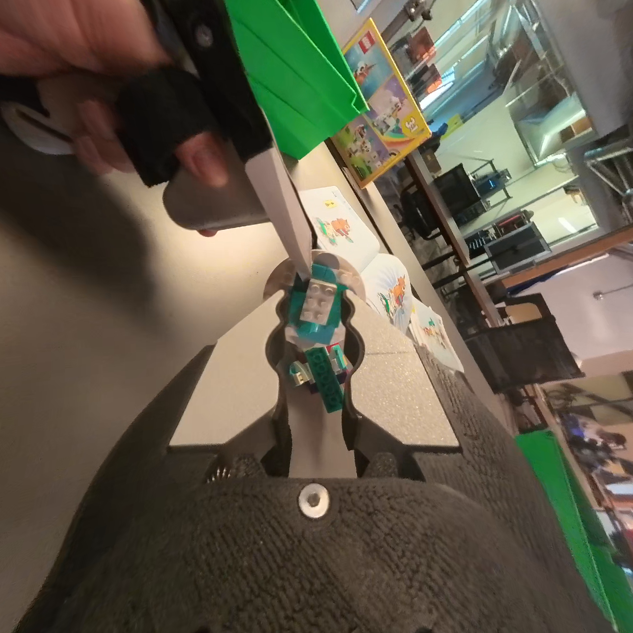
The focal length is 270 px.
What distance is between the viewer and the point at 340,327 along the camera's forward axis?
0.534ft

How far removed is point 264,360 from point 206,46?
0.108 m

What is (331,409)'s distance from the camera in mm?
193

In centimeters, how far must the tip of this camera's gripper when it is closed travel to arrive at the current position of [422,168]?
245.3

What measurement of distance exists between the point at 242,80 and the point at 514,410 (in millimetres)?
6148

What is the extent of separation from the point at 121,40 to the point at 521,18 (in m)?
6.903

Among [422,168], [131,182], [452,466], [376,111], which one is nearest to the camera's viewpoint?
[452,466]

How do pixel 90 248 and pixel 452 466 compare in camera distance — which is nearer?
pixel 452 466

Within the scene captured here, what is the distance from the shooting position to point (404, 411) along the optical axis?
0.234 feet

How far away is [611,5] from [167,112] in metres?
5.263

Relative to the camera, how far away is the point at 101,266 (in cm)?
13.4

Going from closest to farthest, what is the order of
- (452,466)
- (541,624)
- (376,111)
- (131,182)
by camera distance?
(541,624), (452,466), (131,182), (376,111)

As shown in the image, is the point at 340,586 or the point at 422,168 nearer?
the point at 340,586

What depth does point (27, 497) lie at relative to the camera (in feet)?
0.296

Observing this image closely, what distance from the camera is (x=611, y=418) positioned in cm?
462.1

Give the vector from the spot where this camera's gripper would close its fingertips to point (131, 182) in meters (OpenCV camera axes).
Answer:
(-0.114, -0.069, 0.011)

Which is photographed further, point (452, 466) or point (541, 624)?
point (452, 466)

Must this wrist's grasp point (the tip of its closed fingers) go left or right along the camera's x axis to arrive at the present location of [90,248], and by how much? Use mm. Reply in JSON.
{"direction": "left", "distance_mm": 113}

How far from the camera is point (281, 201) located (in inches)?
4.74

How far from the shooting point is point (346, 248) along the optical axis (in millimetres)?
337

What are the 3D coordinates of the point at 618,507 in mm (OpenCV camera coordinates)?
(5168, 3273, 4542)

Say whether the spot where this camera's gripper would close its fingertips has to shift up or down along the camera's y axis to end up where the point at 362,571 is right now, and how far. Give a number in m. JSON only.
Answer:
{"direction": "down", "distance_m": 0.054}

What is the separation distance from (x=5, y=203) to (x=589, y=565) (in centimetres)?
48.6

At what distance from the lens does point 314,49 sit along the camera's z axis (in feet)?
0.721

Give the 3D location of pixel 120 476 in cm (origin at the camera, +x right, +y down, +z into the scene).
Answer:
(-4.3, 3.5, 5.8)

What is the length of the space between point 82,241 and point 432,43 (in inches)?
252.48

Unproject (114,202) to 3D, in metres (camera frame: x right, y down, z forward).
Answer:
(-0.115, -0.065, 0.151)
